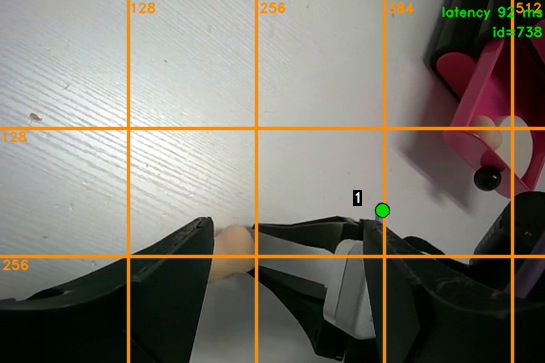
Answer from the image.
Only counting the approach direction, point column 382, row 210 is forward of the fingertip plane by 172 mm.
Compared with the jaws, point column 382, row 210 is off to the right.
